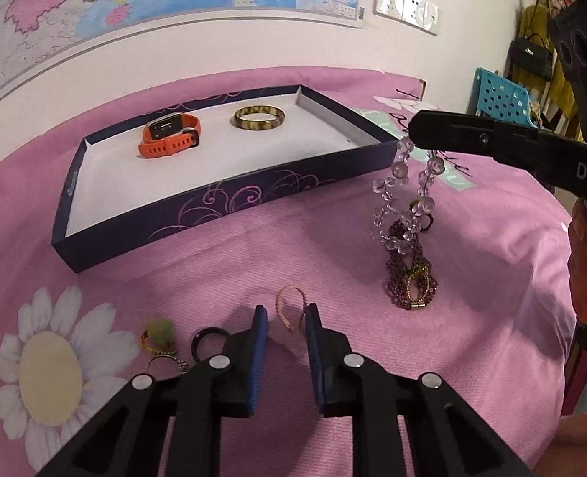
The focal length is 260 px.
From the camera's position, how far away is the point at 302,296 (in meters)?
0.140

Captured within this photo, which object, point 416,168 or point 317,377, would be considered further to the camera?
point 416,168

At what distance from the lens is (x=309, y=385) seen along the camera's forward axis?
107 mm

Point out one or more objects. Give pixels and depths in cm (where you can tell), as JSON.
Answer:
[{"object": "black ring", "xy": [210, 339]}, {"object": "thin metal ring", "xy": [166, 360]}, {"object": "pale pink stone ring", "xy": [290, 339]}, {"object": "dark blue tray", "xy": [216, 203], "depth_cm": 16.5}, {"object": "strand", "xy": [404, 195]}, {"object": "dark purple beaded bracelet", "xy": [410, 278]}]

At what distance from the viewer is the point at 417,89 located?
522 millimetres

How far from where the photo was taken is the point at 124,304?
4.89 inches

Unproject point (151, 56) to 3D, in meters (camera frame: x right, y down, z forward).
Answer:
(-0.199, -0.263, 0.256)

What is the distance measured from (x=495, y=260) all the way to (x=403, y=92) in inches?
19.55

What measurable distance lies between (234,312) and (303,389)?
0.176ft

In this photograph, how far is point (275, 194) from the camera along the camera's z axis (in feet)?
0.617

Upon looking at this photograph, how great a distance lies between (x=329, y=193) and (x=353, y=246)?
5.5cm

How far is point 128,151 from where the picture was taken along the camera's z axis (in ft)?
0.757

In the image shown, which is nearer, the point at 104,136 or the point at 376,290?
the point at 376,290

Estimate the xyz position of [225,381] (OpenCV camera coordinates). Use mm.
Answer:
(-21, 44, 70)

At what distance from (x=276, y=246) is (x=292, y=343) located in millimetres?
64

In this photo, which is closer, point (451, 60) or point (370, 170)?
point (370, 170)

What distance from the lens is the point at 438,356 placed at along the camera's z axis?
0.117 metres
